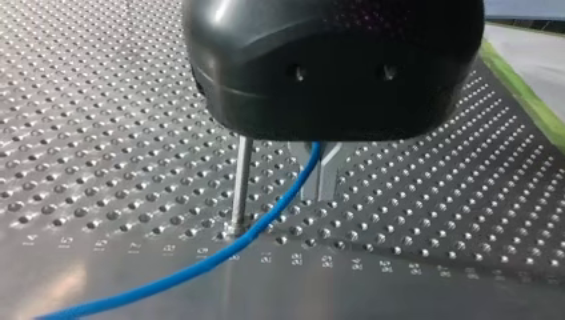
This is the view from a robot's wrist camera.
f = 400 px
Tell me how much more distant the spot at pixel (551, 68) is than the spot at pixel (180, 120).
=> ~29.2 cm
distance from camera to the thin metal post at (241, 180)?
=> ~24.6 cm
Which one is closer up, the spot at pixel (176, 28) or the spot at pixel (27, 156)?
=> the spot at pixel (27, 156)
Less than 42 cm between the lens and the spot at pixel (47, 156)?
=> yes
What depth would a depth sensor at the camera report for the spot at pixel (405, 228)?
=> ~29.9 cm
